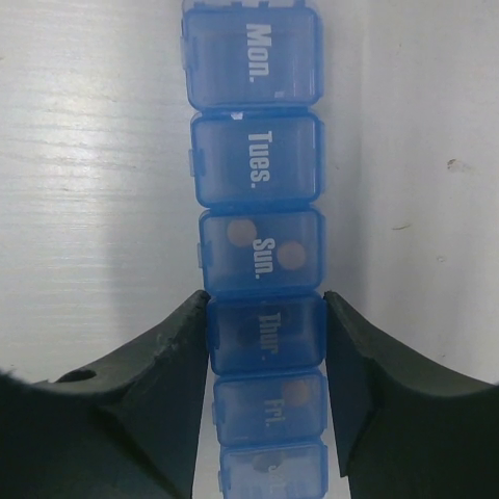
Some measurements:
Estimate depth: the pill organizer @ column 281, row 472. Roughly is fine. 14 centimeters.
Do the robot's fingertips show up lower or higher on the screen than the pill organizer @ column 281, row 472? Higher.
